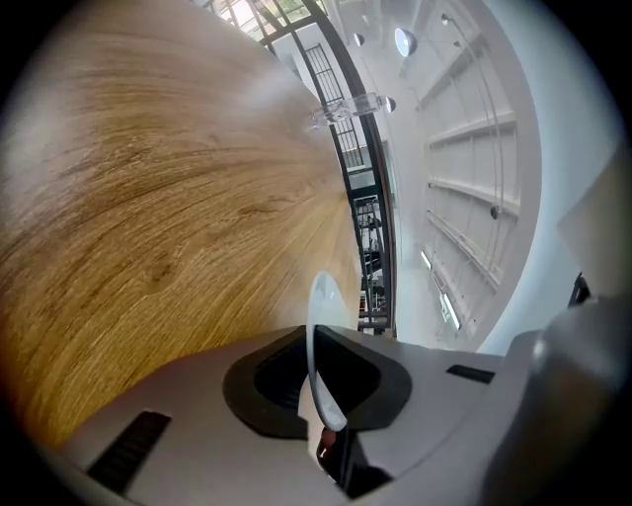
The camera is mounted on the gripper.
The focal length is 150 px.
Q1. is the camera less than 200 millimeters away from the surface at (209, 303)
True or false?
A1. True

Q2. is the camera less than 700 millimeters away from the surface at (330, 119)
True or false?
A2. True

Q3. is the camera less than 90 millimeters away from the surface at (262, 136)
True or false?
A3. False

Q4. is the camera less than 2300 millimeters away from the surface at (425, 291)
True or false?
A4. False

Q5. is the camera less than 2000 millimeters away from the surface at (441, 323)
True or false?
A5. False

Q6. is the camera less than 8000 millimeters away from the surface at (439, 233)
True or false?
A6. True

